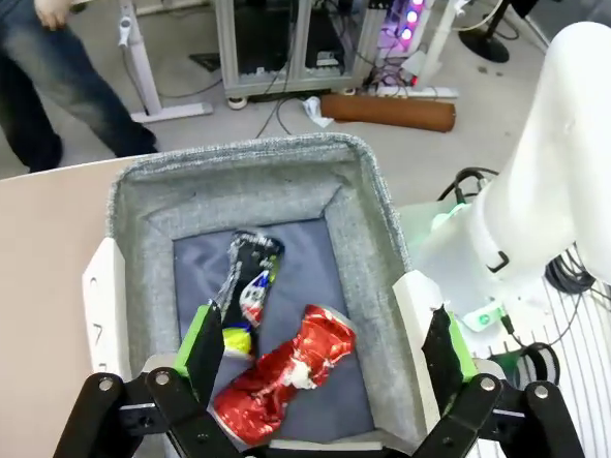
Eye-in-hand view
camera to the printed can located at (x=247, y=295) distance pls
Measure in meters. Around 0.300 m.
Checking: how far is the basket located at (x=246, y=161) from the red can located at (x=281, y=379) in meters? Straight line: 0.182 m.
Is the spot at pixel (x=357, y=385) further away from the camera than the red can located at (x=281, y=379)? yes
